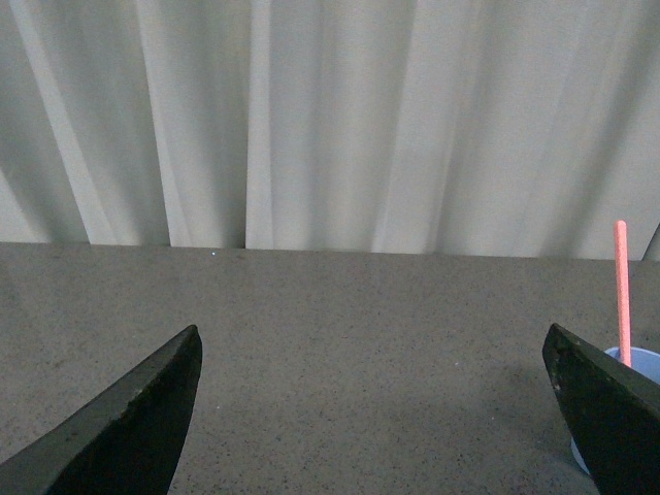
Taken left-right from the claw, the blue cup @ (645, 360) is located 26 centimeters to the right.
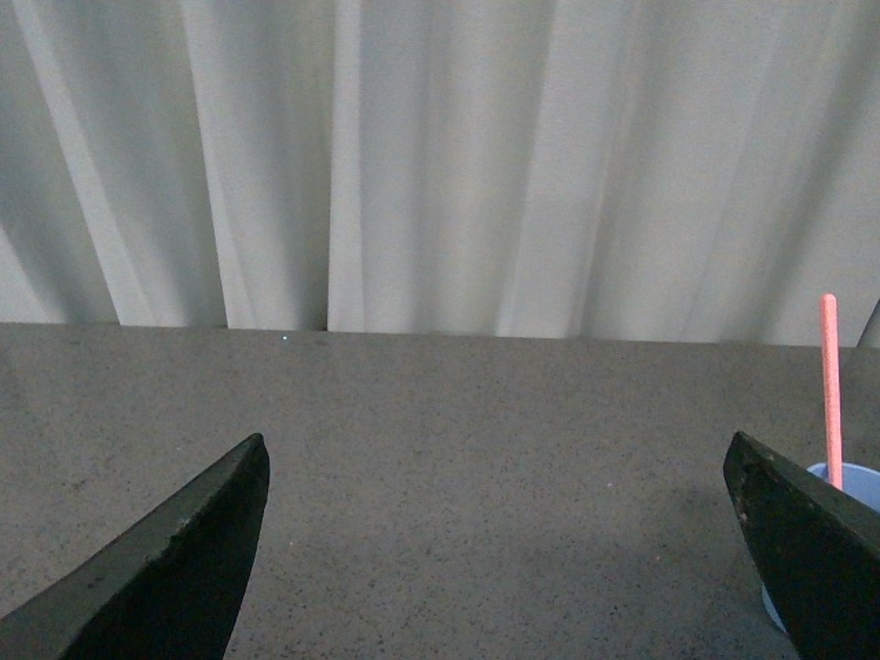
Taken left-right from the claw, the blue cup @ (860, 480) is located 26 centimeters to the right.
